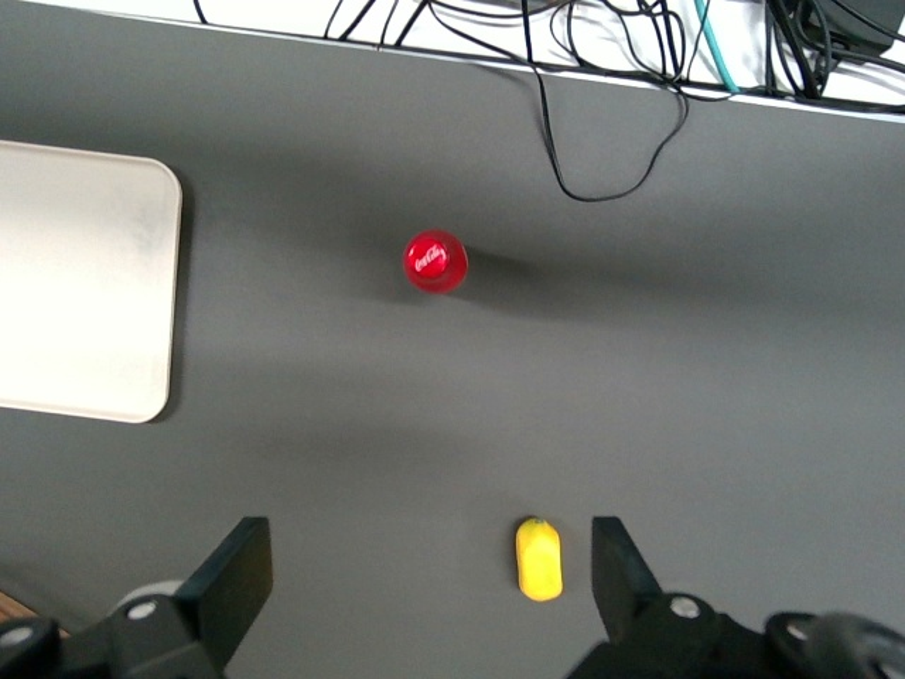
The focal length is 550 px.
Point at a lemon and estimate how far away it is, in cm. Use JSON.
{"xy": [538, 559], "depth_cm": 52.7}
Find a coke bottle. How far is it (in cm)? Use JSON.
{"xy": [437, 262], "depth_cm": 36.3}
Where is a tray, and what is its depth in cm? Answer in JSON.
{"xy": [78, 303], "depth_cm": 55.3}
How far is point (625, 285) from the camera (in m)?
0.55
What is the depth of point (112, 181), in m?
0.54
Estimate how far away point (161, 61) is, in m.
0.53
